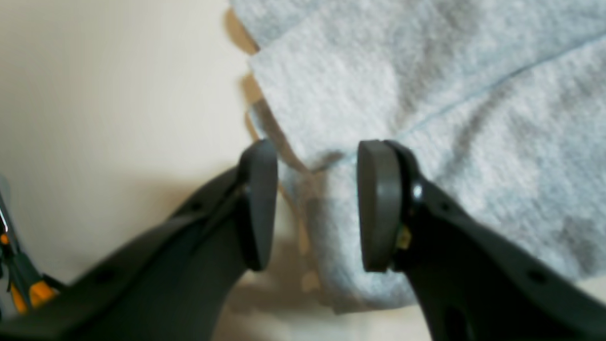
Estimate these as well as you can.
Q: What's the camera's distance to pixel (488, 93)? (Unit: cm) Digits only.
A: 13.1
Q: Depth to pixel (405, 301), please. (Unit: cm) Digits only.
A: 16.9
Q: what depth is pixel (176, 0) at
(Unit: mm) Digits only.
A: 196
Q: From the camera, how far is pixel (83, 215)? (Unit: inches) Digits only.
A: 11.2
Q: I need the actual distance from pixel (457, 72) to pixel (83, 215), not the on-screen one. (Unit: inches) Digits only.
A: 12.3
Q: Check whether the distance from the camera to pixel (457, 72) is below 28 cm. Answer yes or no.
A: yes
